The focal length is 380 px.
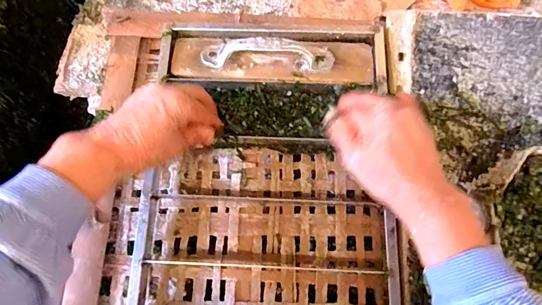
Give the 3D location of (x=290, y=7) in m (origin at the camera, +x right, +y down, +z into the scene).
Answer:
(0.026, -0.197, 0.508)

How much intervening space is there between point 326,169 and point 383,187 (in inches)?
4.33

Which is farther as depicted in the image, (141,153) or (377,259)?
(377,259)

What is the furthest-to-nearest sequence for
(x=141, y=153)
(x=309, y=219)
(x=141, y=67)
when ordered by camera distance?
1. (x=141, y=67)
2. (x=309, y=219)
3. (x=141, y=153)

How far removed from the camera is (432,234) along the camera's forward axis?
27.8cm

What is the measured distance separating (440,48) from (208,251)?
336 mm

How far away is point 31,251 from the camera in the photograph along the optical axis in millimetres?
232

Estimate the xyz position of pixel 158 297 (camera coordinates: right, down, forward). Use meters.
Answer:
(-0.110, 0.142, 0.367)

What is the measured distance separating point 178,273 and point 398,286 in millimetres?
210

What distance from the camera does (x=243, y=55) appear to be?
0.42 metres

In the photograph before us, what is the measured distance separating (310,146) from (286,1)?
9.18 inches

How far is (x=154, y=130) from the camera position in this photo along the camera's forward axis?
0.31m

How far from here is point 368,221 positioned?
386 millimetres

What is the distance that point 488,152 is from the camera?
387 millimetres

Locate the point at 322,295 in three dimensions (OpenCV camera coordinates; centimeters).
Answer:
(4.9, 13.8, 36.3)

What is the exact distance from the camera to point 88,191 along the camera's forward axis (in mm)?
278

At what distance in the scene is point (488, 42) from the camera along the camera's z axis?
1.397 ft

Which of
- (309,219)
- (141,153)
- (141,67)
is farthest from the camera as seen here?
(141,67)

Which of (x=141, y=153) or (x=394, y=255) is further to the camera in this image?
(x=394, y=255)

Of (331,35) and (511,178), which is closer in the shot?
(511,178)

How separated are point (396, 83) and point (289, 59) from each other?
0.388 ft

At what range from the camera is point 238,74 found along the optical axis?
0.41 m

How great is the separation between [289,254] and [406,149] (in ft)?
0.51
